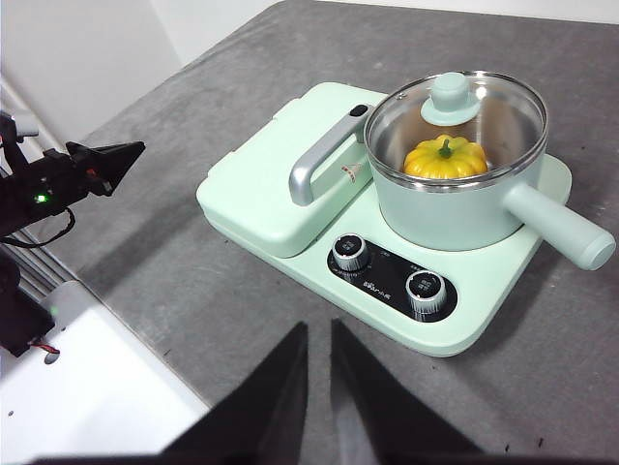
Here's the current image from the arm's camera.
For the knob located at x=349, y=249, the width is 32mm.
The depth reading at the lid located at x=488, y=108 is 407mm.
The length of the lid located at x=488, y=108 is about 153mm.
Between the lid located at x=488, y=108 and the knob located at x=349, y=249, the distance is 184mm.
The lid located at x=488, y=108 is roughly 99mm across.
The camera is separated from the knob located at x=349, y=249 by 417mm.
